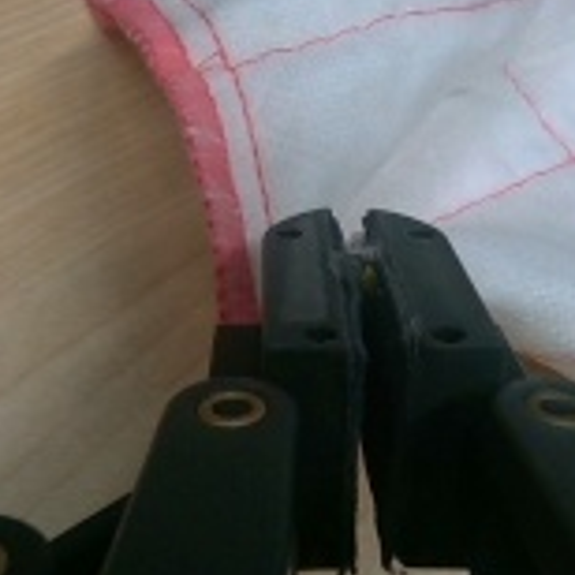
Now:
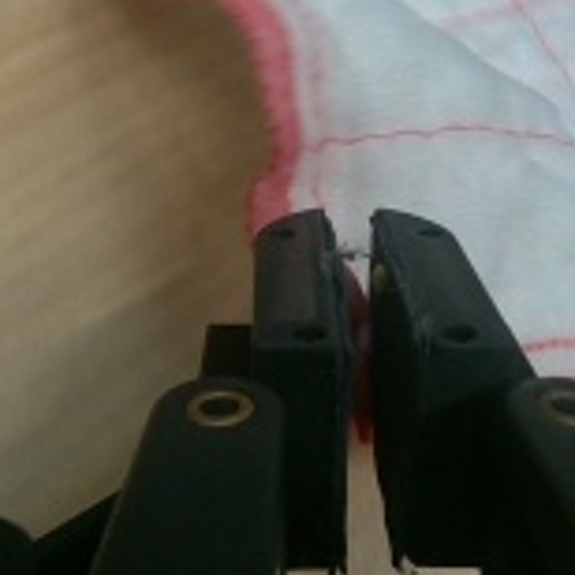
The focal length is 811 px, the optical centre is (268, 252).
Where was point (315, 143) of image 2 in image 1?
hidden
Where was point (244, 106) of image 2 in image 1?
hidden
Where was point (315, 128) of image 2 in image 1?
hidden
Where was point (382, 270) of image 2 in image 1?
on the gripper
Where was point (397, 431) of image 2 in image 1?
on the gripper
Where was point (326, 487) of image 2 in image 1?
on the gripper
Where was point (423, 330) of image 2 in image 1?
on the gripper
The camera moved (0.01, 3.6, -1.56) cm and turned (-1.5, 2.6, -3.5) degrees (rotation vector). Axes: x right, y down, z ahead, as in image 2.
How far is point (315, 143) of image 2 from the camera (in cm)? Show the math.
Match in image 1: hidden, so can't triangulate
Depth by eye: about 12.9 cm
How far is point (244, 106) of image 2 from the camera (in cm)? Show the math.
Match in image 1: hidden, so can't triangulate
Depth by eye: about 15.3 cm
